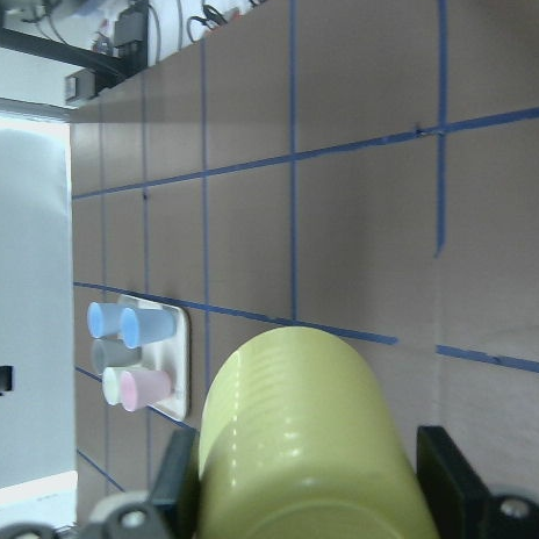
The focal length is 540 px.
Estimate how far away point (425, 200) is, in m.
0.605
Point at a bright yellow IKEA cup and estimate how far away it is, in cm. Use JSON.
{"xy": [304, 460], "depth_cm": 12.0}
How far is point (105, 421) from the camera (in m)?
1.337
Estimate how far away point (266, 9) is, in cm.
81.3
